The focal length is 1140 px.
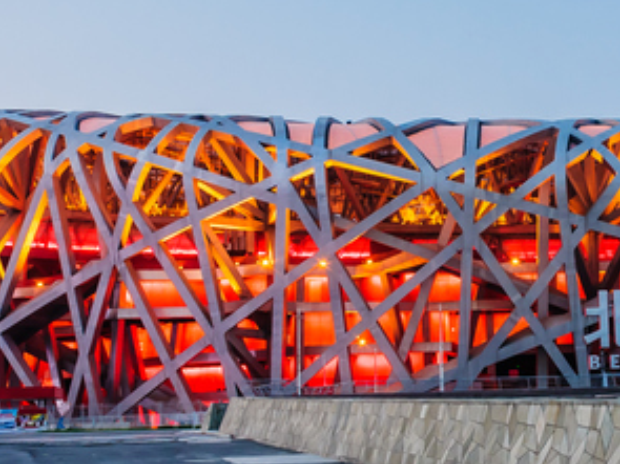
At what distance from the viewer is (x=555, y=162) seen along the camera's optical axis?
181 ft

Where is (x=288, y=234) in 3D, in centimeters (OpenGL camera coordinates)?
(-104, -11, -6094)

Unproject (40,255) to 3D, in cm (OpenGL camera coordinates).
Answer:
(-1427, -124, -6447)

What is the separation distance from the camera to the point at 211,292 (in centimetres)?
5737

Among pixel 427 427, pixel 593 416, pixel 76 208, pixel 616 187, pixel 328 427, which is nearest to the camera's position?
pixel 593 416

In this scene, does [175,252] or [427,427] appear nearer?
[427,427]

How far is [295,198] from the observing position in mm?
56417

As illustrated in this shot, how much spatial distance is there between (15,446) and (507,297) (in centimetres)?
3404

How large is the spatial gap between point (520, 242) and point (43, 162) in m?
26.7

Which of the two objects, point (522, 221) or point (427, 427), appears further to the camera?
point (522, 221)

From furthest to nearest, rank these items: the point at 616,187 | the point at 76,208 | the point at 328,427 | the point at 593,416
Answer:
the point at 76,208, the point at 616,187, the point at 328,427, the point at 593,416

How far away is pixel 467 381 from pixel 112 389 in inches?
746

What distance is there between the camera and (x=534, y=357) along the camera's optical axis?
6272 cm

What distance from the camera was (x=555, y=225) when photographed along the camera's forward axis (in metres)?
64.8

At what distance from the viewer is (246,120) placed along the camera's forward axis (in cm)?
6061

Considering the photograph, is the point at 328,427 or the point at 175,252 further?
the point at 175,252

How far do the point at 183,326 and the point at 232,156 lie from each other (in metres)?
10.7

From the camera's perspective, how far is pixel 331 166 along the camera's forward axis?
6198 cm

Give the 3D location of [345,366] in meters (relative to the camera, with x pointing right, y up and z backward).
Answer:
(1.77, -6.57, -56.24)

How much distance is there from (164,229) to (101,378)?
11624 mm

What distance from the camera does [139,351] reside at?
67.3 meters

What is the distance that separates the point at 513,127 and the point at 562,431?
4848cm

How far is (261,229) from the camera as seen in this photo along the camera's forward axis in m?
65.0
